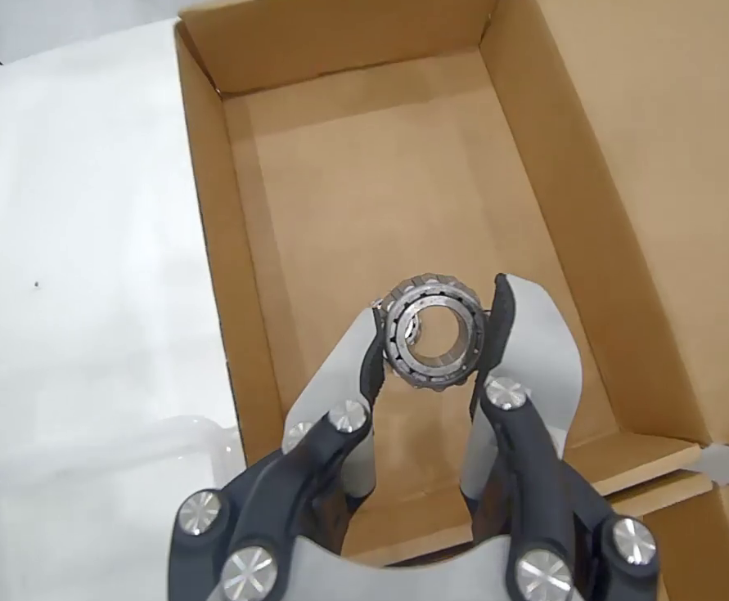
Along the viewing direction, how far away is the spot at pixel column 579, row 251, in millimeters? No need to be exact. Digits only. 226
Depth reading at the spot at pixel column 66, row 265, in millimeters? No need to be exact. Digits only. 280
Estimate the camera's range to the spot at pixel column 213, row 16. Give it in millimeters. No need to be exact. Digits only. 237
